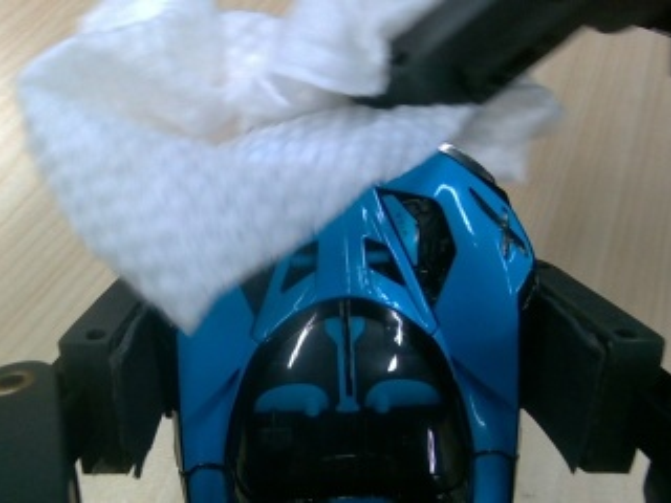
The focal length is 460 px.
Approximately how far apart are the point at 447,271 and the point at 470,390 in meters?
0.02

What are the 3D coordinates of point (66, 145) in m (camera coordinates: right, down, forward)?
(-0.046, -0.018, 0.073)

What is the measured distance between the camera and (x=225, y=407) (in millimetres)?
71

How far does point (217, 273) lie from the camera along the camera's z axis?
0.07 metres

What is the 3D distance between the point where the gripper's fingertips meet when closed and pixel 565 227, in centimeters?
16.2

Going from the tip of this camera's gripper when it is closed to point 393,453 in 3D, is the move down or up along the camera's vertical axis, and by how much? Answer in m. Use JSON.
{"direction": "down", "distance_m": 0.024}

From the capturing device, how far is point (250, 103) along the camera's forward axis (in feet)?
0.28

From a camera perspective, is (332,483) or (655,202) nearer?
(332,483)

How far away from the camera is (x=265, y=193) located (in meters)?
0.07

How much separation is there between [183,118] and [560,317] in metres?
0.07

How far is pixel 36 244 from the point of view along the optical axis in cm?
18.4

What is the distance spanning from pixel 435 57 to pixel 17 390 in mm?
81

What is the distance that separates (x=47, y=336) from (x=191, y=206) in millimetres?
134

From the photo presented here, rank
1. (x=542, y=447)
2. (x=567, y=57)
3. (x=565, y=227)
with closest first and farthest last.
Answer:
(x=542, y=447) → (x=565, y=227) → (x=567, y=57)

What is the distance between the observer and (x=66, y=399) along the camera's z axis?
0.197 feet

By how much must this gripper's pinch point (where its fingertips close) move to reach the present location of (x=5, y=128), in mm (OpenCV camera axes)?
(-162, -68, 95)

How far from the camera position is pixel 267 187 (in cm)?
7.6

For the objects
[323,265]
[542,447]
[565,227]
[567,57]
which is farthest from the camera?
[567,57]

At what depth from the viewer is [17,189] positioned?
0.20m

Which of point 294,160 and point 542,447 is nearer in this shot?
point 294,160

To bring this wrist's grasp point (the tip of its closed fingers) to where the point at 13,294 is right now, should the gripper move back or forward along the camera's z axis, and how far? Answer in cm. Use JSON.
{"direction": "forward", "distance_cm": 5.9}

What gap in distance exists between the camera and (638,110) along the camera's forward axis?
278mm

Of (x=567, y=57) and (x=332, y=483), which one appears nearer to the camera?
(x=332, y=483)

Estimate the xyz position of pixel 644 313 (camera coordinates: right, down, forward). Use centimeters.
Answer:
(13.6, 2.7, 21.3)

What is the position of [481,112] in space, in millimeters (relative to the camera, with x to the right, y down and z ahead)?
(28, -28, 93)

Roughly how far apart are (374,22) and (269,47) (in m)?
0.02

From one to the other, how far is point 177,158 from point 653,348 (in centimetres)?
7.7
